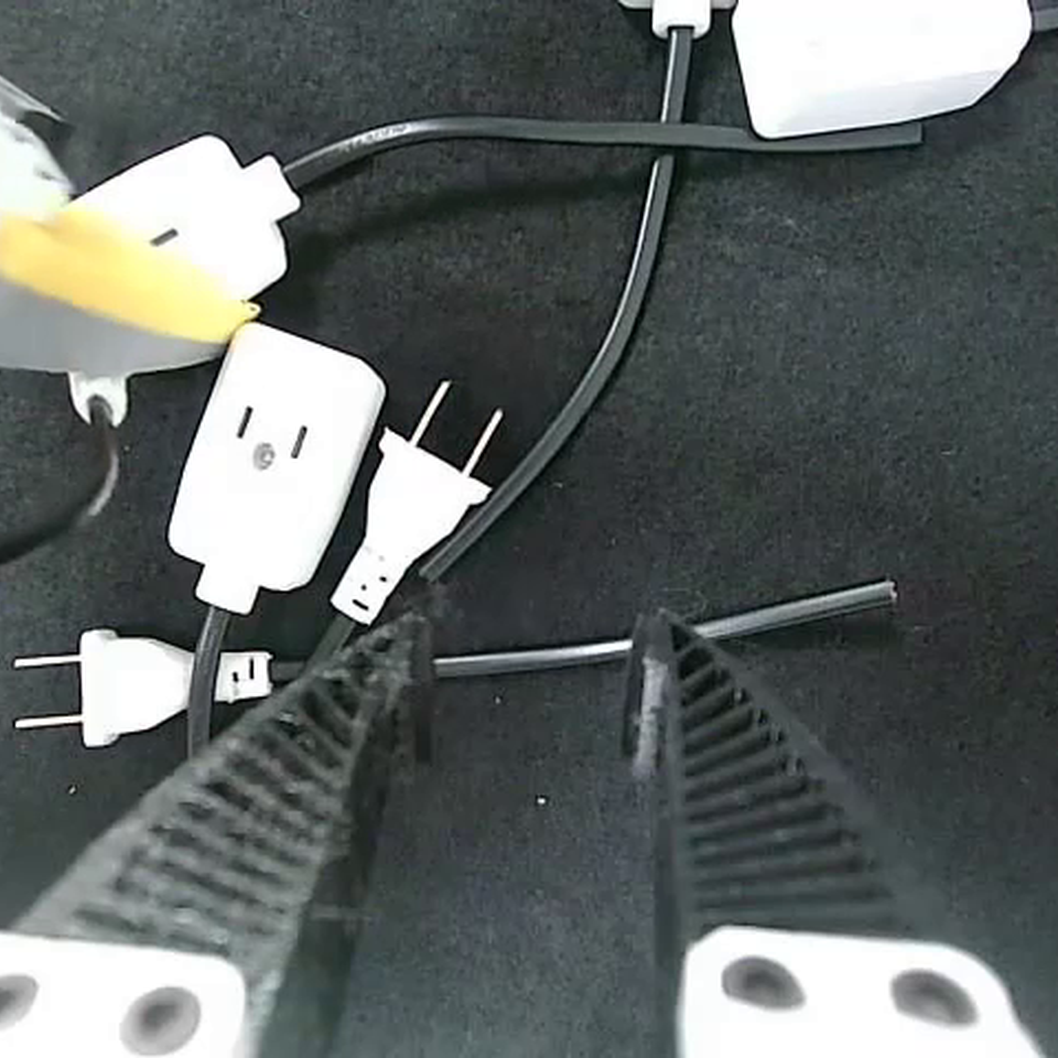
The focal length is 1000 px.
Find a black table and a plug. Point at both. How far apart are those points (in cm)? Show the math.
Black table: at (995, 400), depth ≈ 20.0 cm
Plug: at (406, 503), depth ≈ 20.2 cm
Gap in the image plane ≈ 11.9 cm
Depth gap = 20.2 − 20.0 = 0.2 cm
Straight-line distance = √(gap in the image plane² + depth gap²) = √(11.9² + 0.2²) = 11.9 cm
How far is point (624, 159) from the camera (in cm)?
21.0
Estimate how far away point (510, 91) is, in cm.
21.3
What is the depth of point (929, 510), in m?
0.200
